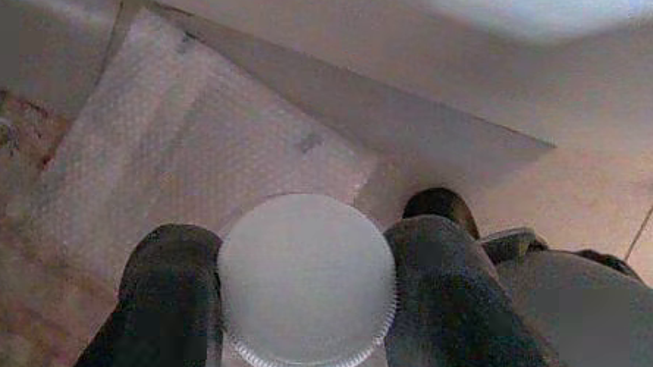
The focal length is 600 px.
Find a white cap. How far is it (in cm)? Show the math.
Pixel: (304, 262)
Edge pixels: (222, 287), (394, 287)
Apparent size = 394 - 222 = 172 px
Physical size ≈ 2.5 cm
Distance from the camera = focal length × physical size / apparent size = 600 × 2.5 / 172 = 8.7 cm
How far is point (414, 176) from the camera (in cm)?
60.0
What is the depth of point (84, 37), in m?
0.641
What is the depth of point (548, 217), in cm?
59.0
